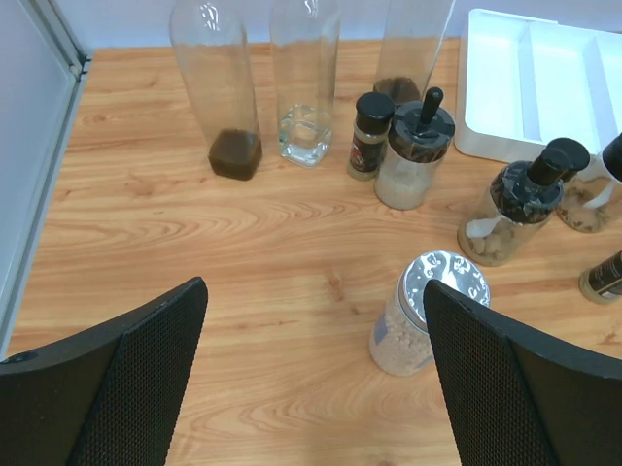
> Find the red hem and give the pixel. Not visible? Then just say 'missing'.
missing
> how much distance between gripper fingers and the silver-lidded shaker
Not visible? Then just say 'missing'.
14.4 cm from the fingertips.
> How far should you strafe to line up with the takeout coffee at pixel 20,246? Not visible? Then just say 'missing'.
missing
